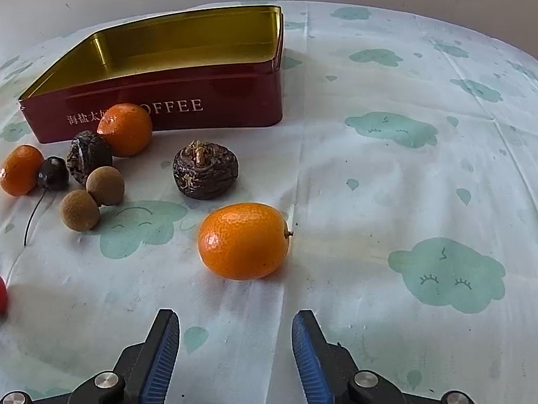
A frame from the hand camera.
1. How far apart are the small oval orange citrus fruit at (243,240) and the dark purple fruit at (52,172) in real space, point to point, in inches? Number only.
6.2
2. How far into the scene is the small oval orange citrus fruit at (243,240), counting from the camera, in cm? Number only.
13.5
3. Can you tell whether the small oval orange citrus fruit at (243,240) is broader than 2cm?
yes
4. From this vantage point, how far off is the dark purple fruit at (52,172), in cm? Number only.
20.1
